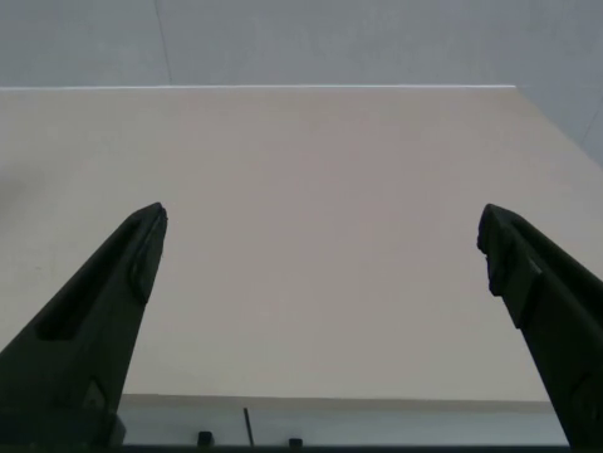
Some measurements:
Input: the point at [124, 281] further than 200 millimetres from cam
True or false?
Output: False
Input: How far away does the point at [388, 194] sit from the point where this was shot?
Output: 471 millimetres
Input: Roughly how far is the point at [533, 210] from the point at [124, 281] in the actual scene?
Output: 467 millimetres
Input: please estimate depth for the point at [422, 29]
Output: 654 millimetres
Input: Less than 190 millimetres from the camera: is that where the point at [13, 191] is? True or false?
Output: False
